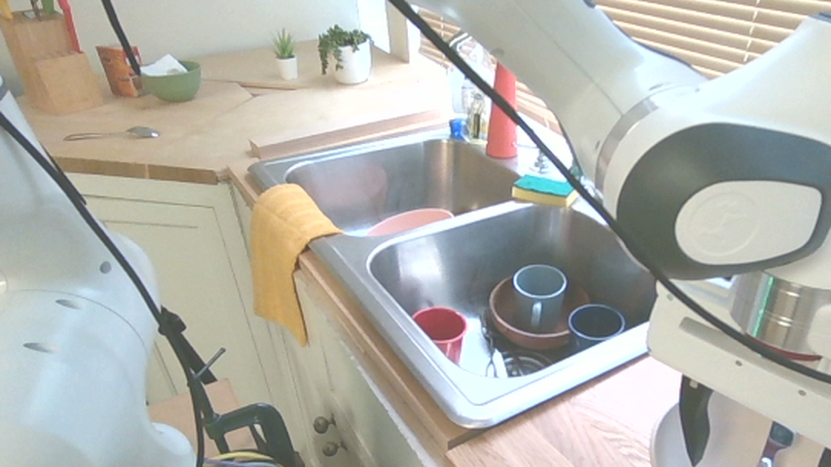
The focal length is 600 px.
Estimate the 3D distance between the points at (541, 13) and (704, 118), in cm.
12.3
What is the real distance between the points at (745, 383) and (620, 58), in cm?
23.4
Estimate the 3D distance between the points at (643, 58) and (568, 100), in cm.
5.0
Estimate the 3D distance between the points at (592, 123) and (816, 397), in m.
0.225
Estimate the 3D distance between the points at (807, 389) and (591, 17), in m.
0.268
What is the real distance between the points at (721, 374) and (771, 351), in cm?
5.9
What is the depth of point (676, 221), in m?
0.290
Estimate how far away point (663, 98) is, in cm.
30.8
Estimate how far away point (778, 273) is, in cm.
34.7
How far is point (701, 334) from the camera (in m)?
0.436
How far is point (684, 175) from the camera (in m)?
0.279
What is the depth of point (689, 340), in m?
0.444
